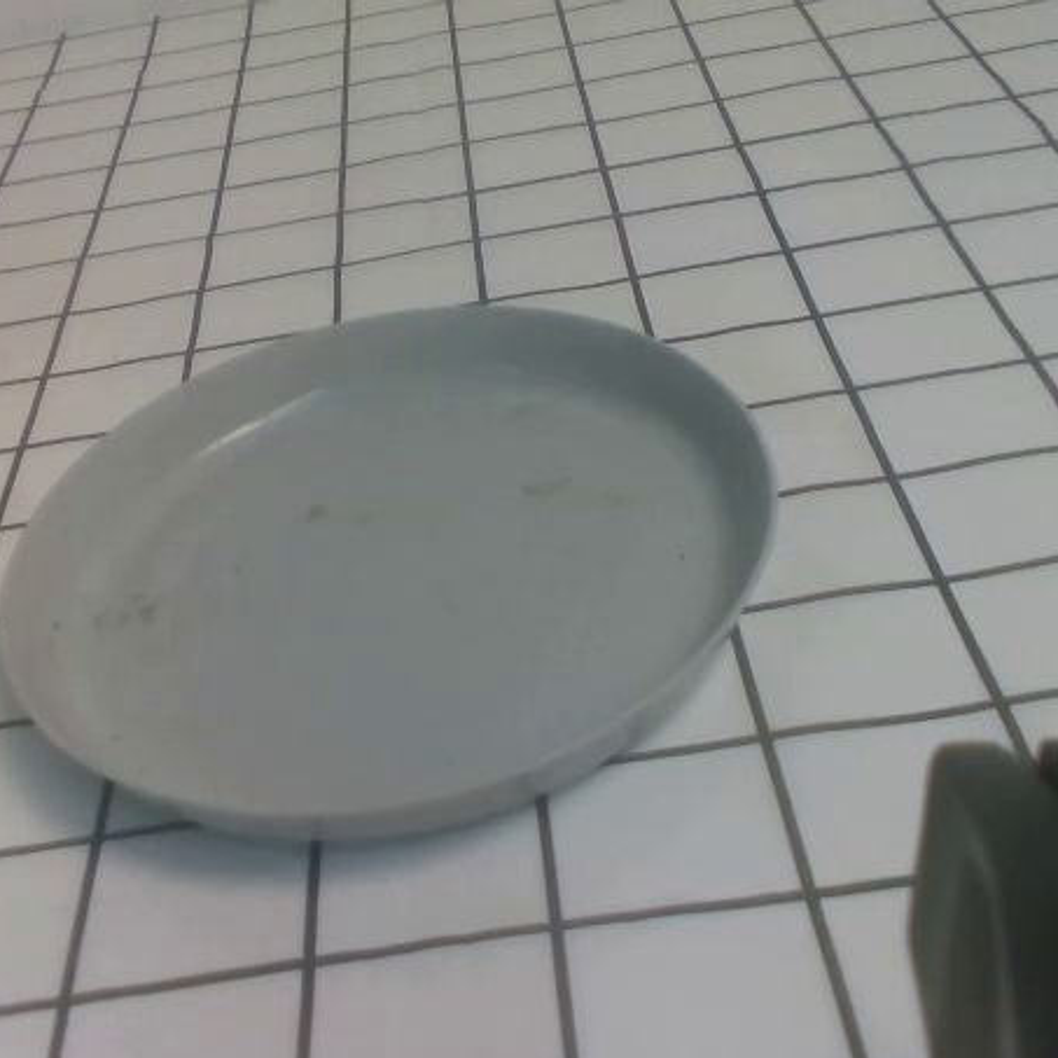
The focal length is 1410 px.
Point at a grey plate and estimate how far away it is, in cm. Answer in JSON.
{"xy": [379, 564], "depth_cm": 36.2}
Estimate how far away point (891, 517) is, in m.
0.348
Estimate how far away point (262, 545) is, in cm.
37.5
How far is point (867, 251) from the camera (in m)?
0.444
